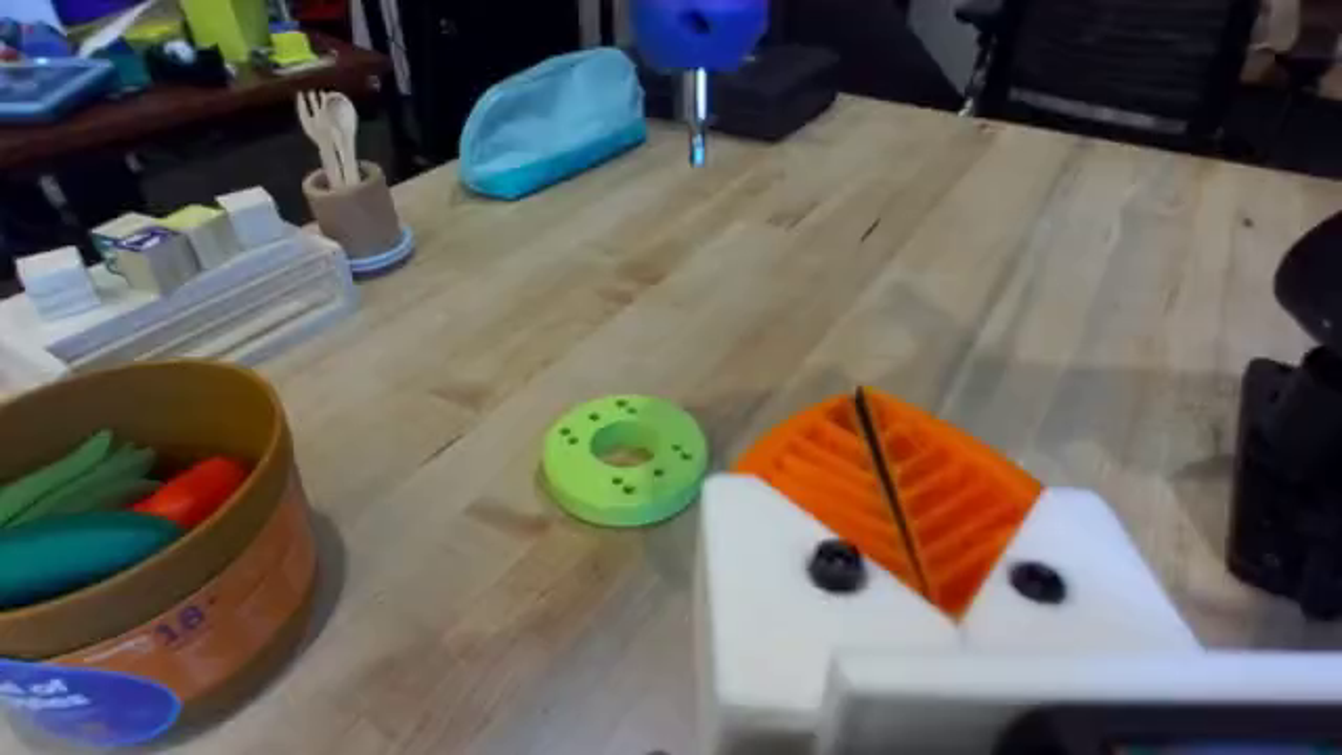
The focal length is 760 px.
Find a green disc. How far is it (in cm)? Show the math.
Location: (625, 443)
Endpoints: (544, 460), (707, 460)
Apparent span = 707 - 544 = 163 px
Real span ≈ 8.6 cm
Distance = focal length * real span / apparent span = 760 * 8.6 / 163 = 40.1 cm
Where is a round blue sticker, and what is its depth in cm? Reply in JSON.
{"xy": [99, 709], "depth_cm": 27.0}
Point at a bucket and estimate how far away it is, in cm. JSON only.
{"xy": [183, 628], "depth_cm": 26.9}
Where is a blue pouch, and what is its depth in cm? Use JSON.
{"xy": [556, 118], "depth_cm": 72.3}
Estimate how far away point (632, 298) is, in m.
0.564
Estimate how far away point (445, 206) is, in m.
0.692
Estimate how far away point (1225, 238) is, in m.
0.636
